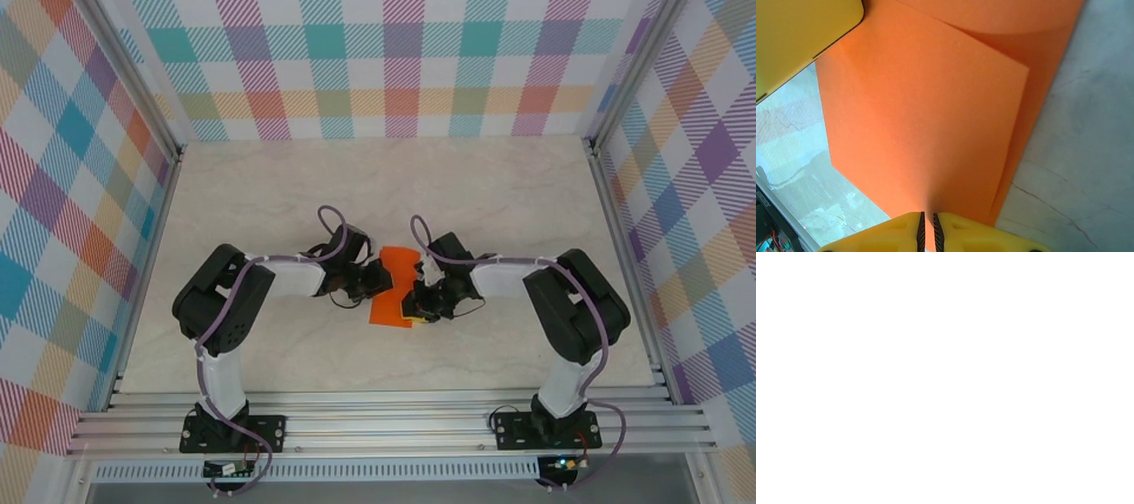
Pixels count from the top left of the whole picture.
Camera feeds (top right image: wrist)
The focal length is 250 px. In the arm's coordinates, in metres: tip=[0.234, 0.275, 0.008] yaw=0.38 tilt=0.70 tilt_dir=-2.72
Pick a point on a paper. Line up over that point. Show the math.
Paper: pixel (924, 117)
Spot straight below the gripper: (935, 219)
Gap right in the image ≈ -0.003 m
Gap up in the image ≈ 0.042 m
Image right, in the arm's axes = (cos(yaw), sin(yaw)) = (cos(0.38), sin(0.38)) = (0.929, 0.371)
Image up, in the arm's axes = (-sin(yaw), cos(yaw)) = (-0.371, 0.929)
Move = gap right × image right + gap up × image up = -0.003 × (0.929, 0.371) + 0.042 × (-0.371, 0.929) = (-0.018, 0.038) m
New position = tip + move = (0.234, 0.275) + (-0.018, 0.038) = (0.216, 0.313) m
Distance to move = √((-0.018)² + 0.038²) = 0.042 m
Already lined up (within 0.02 m)? 0.042 ≥ 0.02, so no
